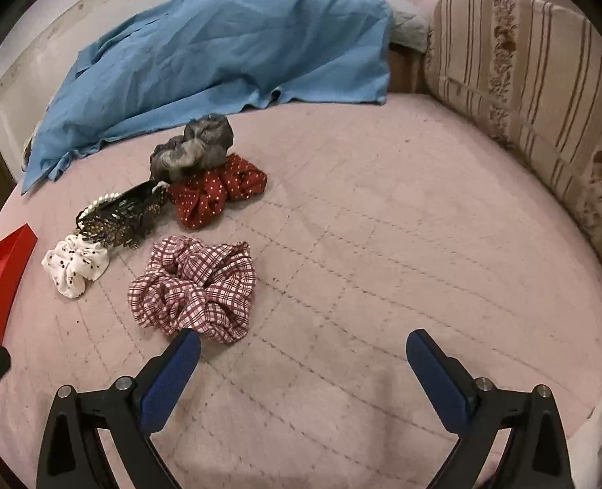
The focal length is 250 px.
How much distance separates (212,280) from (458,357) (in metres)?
0.166

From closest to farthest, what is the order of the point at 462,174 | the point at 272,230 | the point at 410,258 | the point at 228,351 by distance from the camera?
the point at 228,351 < the point at 410,258 < the point at 272,230 < the point at 462,174

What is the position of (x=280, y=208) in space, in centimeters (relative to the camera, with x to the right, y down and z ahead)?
(-1.9, -3.2, 22.0)

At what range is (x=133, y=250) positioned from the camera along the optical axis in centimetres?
19.7

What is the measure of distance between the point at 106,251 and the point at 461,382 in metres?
0.272

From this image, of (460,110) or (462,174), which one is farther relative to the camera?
(460,110)

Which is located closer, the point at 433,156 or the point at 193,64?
the point at 433,156

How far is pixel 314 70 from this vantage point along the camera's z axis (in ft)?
1.413

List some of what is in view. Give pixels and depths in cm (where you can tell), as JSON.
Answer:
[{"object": "white cherry-print scrunchie", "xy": [76, 268]}, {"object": "striped floral cushion", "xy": [542, 100]}, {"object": "red dotted scrunchie", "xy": [219, 192], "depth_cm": 20.6}, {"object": "dark beaded clip", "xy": [120, 218], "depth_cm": 17.8}, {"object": "blue cloth", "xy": [211, 52]}, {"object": "grey scrunchie", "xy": [195, 149], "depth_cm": 19.7}]

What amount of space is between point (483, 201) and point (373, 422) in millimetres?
244

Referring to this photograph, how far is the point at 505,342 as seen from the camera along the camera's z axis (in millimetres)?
119

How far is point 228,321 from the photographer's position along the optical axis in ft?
0.444

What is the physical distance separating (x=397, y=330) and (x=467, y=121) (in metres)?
0.507

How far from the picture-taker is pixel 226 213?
0.220 metres

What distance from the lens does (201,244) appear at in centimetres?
15.8

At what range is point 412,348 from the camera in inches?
3.76

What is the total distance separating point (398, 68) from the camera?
0.473 m

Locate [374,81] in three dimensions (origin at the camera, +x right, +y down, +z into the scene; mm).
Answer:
(149, -340, 416)
